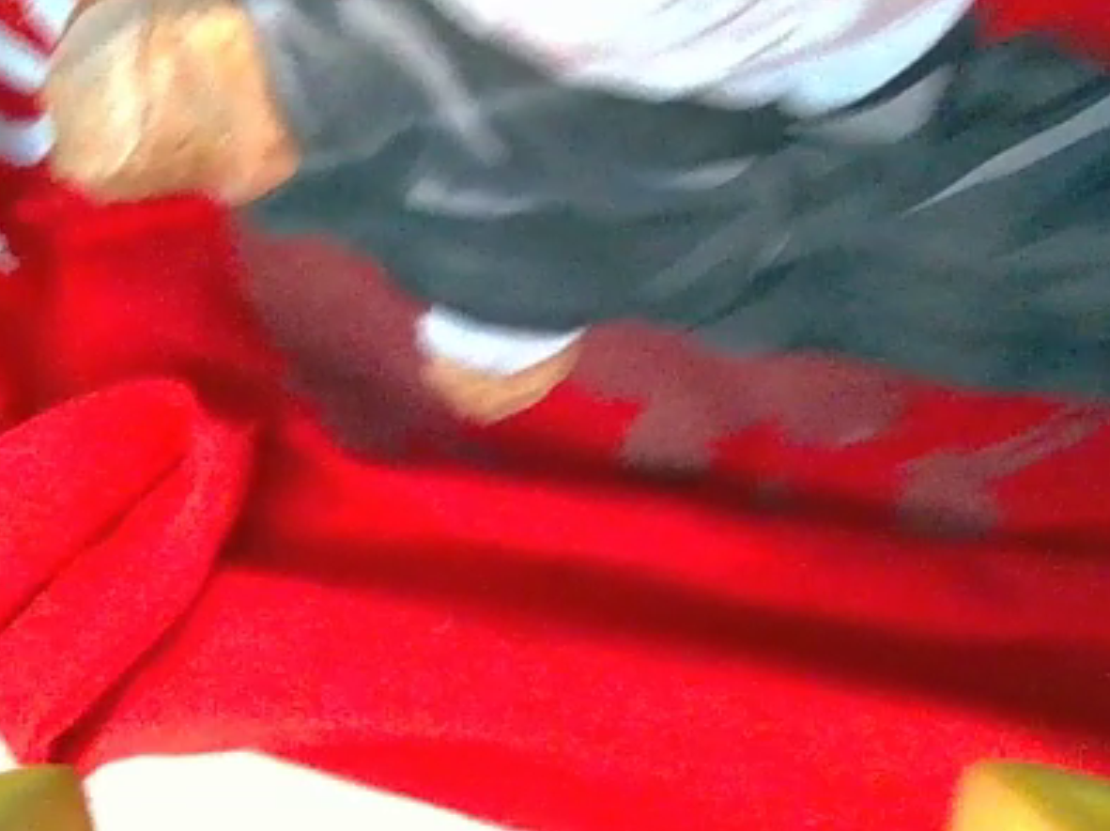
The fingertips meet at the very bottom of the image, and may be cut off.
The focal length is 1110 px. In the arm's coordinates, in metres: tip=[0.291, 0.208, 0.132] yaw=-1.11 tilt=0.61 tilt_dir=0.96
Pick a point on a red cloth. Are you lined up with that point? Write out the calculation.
Red cloth: pixel (35, 488)
Going straight down, the gripper lands at: (714, 648)
Offset right in the image ≈ -0.139 m
Offset up in the image ≈ 0.030 m
Image right, in the arm's axes = (cos(yaw), sin(yaw)) = (cos(-1.11), sin(-1.11)) = (0.445, -0.896)
Image up, in the arm's axes = (-sin(yaw), cos(yaw)) = (0.896, 0.445)
Move = offset right × image right + offset up × image up = -0.139 × (0.445, -0.896) + 0.030 × (0.896, 0.445) = (-0.035, 0.138) m
New position = tip + move = (0.291, 0.208) + (-0.035, 0.138) = (0.256, 0.346) m
Distance to move = √((-0.035)² + 0.138²) = 0.142 m
Lined up (within 0.02 m)? 0.142 ≥ 0.02, so no
